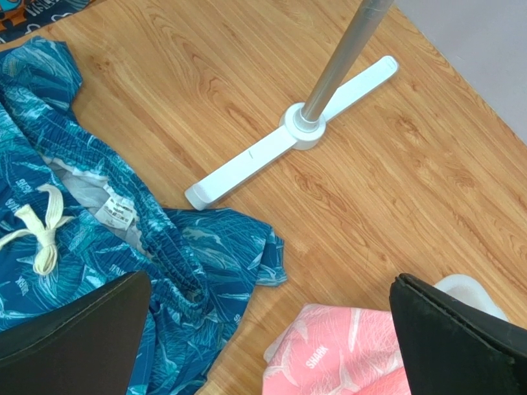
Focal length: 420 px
- If the camera pans right, does the white drawstring located at [56, 219] leave the frame later or earlier than whatever is at the centre right now?
- Earlier.
- Which side edge of the image is the white drawstring located at [56, 219] not close to, left or right?
- Right.
